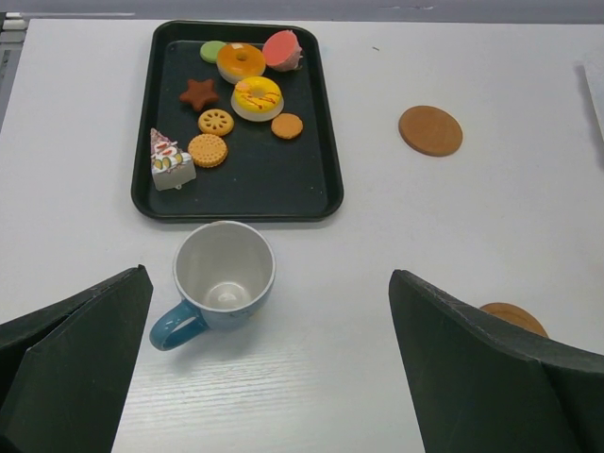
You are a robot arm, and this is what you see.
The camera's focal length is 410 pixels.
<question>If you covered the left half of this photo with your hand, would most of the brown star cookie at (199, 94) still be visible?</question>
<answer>no</answer>
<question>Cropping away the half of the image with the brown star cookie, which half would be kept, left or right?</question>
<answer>right</answer>
